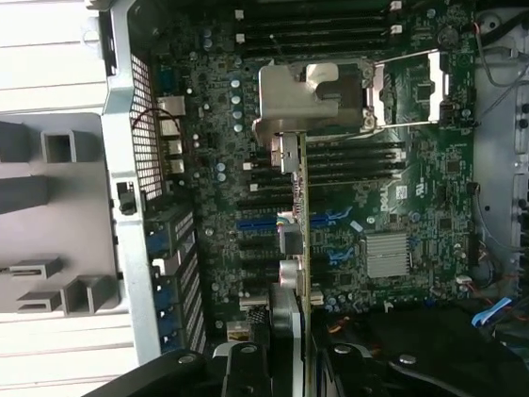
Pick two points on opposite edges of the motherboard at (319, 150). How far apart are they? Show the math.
True span ≈ 30.1 cm
Edge pixels: (312, 4), (328, 310)
Span in pixels = √((328 − 312)² + (310 − 4)²) = 306 px
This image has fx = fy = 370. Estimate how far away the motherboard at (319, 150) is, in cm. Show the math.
Distance from the camera = focal length × true span / span in pixels = 370 × 30.1 / 306 = 36.4 cm
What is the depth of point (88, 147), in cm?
36.2
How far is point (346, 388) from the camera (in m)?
0.09
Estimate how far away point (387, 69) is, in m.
0.35
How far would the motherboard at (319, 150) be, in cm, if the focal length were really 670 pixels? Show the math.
Distance from the camera = focal length × true span / span in pixels = 670 × 30.1 / 306 = 65.9 cm
